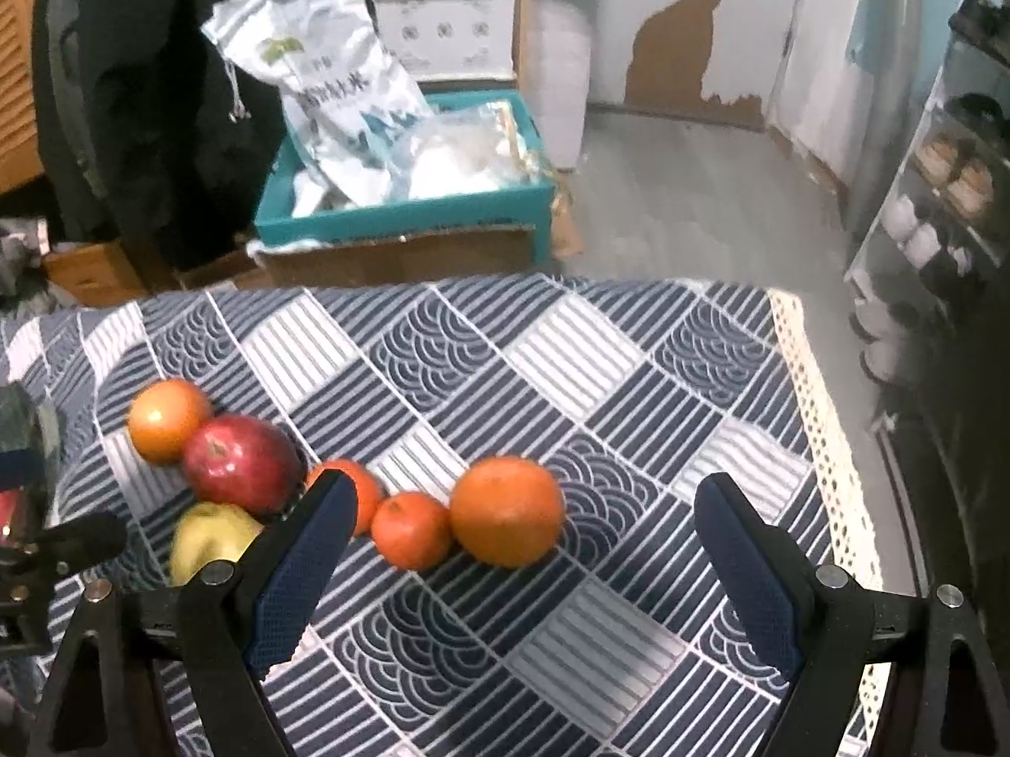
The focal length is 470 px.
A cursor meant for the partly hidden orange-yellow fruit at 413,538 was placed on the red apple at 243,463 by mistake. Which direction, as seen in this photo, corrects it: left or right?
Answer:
Right.
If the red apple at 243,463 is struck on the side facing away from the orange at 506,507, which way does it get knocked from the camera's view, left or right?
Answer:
Right.
